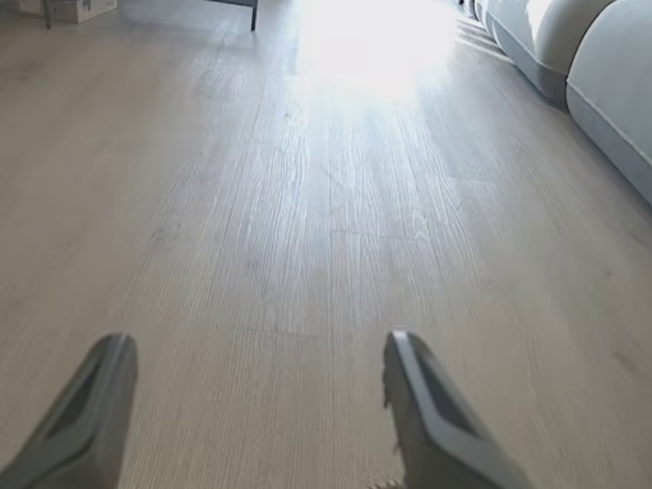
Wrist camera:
Does point (342, 44) or point (641, 102) sit farther from the camera? Answer: point (342, 44)
the depth at point (577, 83)? A rough figure will do. Answer: 1.7m
distance from point (641, 102) to point (643, 26)? A rough figure will do. Answer: 0.2m
Estimate the distance from the camera to point (448, 179). A rough figure will do. Answer: 1.4m
Quick one: depth of point (643, 26)? A rough figure will do. Answer: 1.4m
